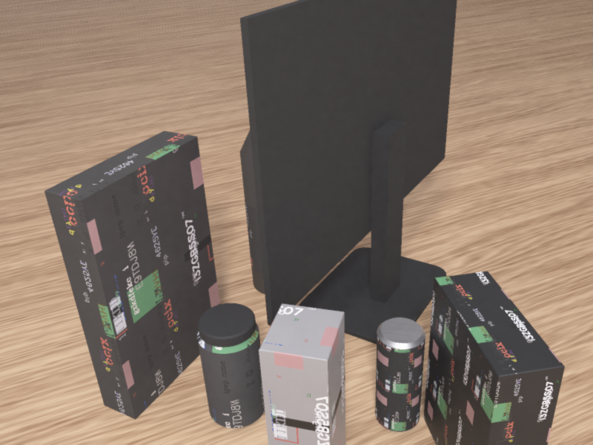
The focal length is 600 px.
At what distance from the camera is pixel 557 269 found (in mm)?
981

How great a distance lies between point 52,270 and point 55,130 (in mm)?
785

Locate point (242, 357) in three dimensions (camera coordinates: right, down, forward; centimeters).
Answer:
(-6.0, 15.1, 66.6)

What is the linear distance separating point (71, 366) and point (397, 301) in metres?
0.48

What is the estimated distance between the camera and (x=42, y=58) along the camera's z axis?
2531 mm

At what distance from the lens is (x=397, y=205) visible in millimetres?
859

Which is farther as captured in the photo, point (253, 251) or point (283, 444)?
point (253, 251)

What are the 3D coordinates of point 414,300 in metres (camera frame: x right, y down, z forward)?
(0.180, 0.119, 0.909)

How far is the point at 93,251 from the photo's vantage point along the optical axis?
621mm

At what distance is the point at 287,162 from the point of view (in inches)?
24.78

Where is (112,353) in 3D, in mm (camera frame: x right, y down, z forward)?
(-215, 153, 695)

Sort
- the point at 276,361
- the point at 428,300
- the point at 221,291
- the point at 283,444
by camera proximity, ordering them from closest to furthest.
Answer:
1. the point at 276,361
2. the point at 283,444
3. the point at 428,300
4. the point at 221,291

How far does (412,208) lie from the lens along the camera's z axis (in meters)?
1.19

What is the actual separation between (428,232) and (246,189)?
395 mm

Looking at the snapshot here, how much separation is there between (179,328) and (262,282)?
0.653ft

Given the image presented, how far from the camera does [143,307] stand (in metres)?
0.71

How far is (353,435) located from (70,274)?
0.37m

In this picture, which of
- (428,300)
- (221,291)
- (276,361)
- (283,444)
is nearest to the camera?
(276,361)

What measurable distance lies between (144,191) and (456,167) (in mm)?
874

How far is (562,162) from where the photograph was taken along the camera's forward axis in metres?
1.35

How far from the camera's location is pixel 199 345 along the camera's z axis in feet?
2.21

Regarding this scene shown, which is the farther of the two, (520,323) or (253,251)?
(253,251)
